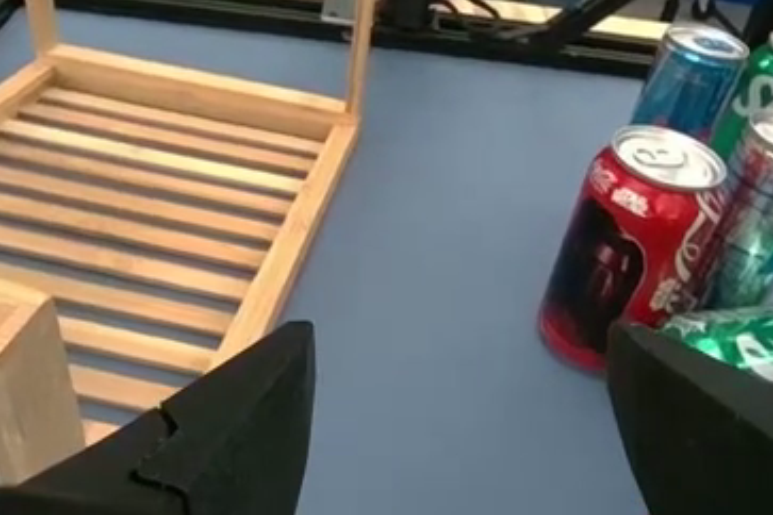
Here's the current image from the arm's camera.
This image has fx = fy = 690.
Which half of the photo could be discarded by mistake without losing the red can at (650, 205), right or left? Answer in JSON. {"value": "left"}
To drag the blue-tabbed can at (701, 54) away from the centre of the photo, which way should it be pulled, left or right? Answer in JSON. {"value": "right"}
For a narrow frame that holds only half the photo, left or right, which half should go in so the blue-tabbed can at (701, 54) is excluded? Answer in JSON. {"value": "left"}
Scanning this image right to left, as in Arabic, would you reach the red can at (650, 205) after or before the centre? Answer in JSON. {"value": "before"}
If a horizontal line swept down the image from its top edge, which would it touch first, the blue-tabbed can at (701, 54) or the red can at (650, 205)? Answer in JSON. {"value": "the blue-tabbed can"}
